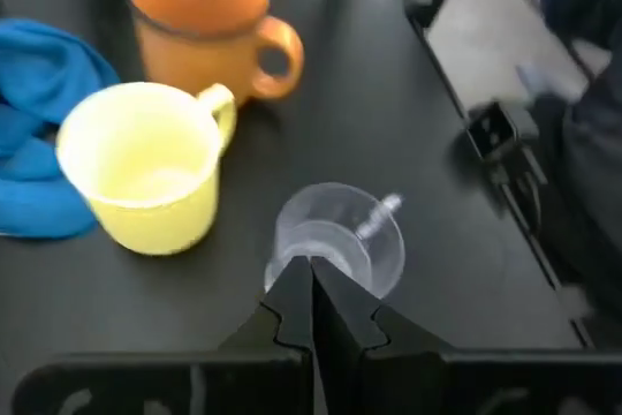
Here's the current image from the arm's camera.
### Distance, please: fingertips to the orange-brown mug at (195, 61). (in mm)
218 millimeters

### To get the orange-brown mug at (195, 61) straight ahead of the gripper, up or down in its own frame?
up

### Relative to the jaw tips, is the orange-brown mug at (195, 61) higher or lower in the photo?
higher

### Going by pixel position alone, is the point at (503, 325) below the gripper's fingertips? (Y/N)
Y

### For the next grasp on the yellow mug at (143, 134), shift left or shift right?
left

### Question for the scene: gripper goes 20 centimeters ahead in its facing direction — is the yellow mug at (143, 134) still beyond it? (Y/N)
N

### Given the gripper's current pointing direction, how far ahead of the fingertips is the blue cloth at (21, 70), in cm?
23.4 centimeters

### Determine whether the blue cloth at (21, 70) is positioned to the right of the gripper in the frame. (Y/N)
N

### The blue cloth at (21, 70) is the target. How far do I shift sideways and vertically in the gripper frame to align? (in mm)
225 millimeters to the left / 60 millimeters up

